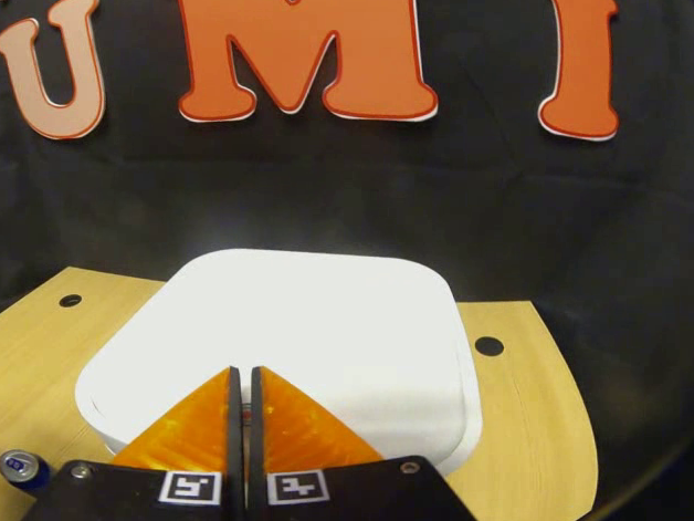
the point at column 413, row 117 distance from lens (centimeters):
41.0
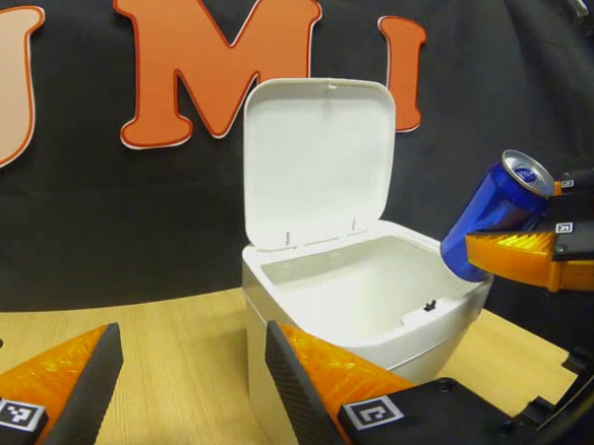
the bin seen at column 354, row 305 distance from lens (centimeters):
49.3
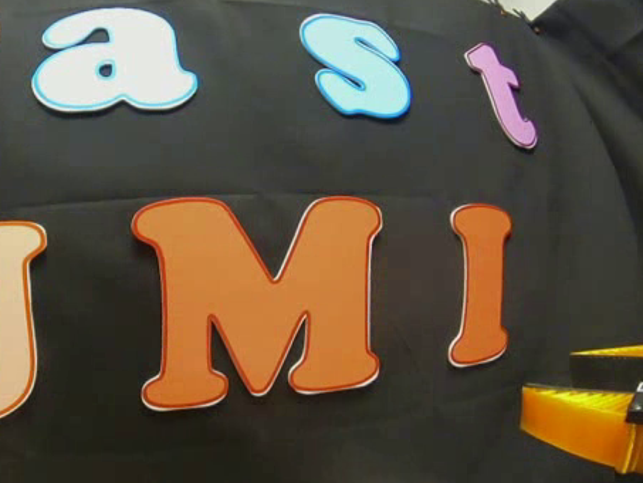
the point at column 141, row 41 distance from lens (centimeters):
56.3
